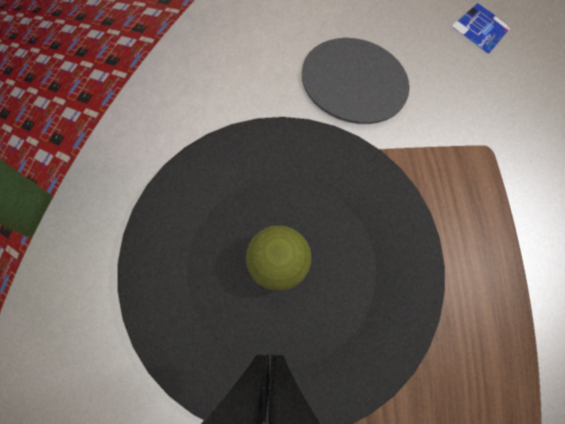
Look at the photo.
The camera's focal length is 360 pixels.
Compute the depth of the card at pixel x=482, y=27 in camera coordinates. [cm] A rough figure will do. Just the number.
35
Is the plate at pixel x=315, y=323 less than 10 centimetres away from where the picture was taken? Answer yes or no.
no
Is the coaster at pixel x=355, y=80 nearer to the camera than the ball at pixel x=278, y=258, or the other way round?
ball
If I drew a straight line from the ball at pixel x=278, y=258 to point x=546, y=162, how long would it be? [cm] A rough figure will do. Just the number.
29
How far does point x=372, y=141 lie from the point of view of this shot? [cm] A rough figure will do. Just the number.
29
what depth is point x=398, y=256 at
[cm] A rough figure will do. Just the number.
25
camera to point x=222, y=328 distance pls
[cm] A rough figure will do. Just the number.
24
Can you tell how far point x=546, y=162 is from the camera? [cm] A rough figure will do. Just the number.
29
